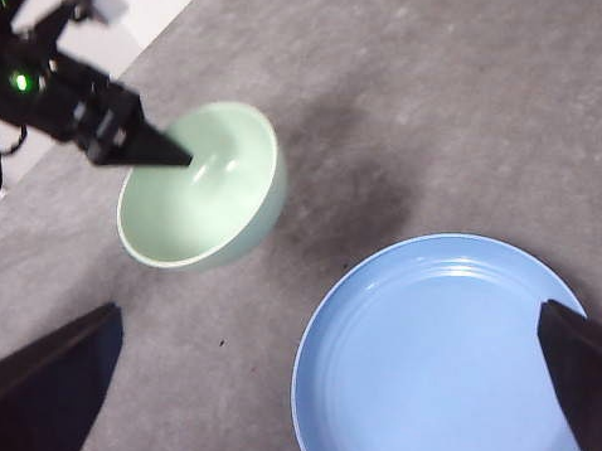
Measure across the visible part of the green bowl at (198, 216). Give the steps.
Real size ~ 13.6 cm
Edge pixels: (145, 264), (268, 121)
Size in pixels = sqrt((268 - 145)**2 + (264 - 121)**2) = 189 px
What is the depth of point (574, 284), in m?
0.39
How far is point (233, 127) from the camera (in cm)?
45.9
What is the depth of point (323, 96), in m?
0.64
